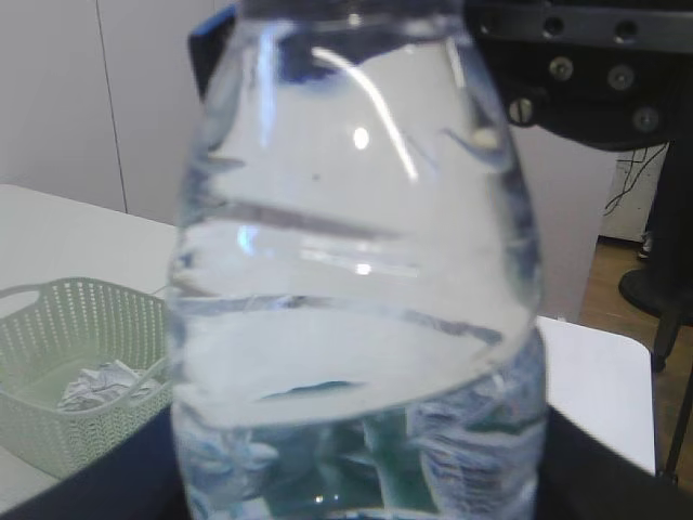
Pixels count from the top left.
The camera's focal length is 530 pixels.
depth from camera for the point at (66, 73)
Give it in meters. I'd say 1.140 m.
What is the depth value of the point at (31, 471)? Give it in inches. 17.3 in, roughly.
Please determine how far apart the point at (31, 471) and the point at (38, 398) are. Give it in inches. roughly 3.8 in
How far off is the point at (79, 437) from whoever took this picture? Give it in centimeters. I'd say 38.4 cm.
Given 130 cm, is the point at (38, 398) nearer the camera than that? yep
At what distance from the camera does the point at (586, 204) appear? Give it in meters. Approximately 1.682 m.
